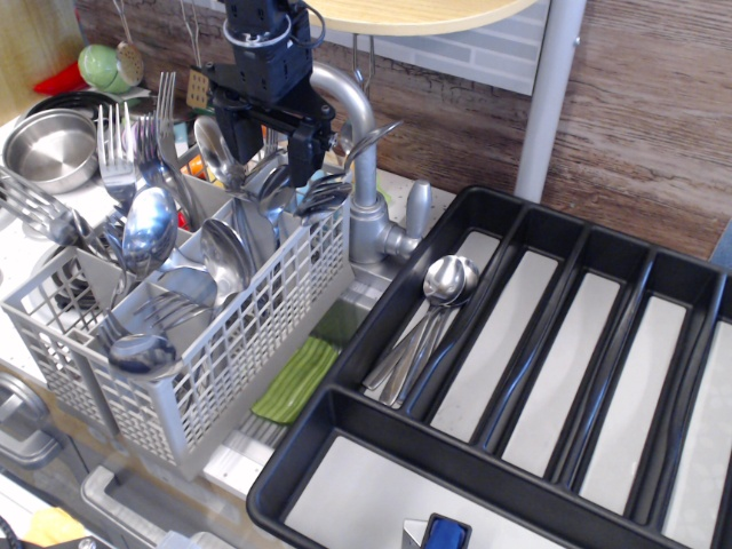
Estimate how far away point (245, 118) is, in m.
0.493
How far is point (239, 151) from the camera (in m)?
0.499
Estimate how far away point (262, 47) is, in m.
0.406
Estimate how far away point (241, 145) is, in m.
0.498
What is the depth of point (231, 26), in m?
0.408
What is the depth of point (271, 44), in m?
0.406
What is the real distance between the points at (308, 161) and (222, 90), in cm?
7.6
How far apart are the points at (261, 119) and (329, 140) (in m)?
0.054
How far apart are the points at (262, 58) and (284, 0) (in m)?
0.038
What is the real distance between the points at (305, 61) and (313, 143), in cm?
5.3
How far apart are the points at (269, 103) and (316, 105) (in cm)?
3.0
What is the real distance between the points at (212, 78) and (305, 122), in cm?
7.4
